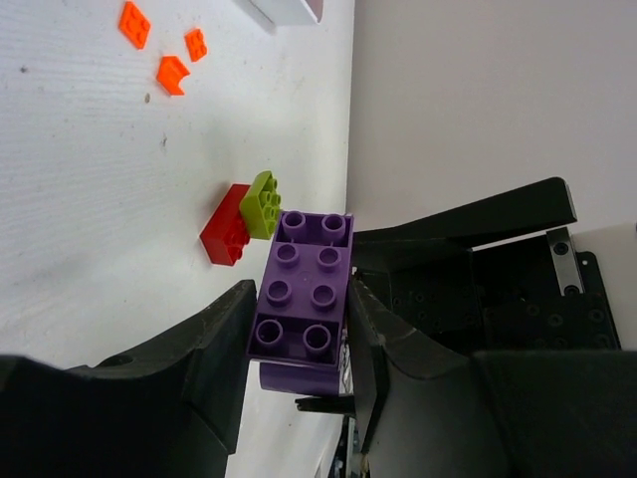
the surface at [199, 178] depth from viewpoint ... 27.9 centimeters
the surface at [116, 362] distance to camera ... 7.0 centimeters
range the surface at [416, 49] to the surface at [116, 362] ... 76.7 centimeters
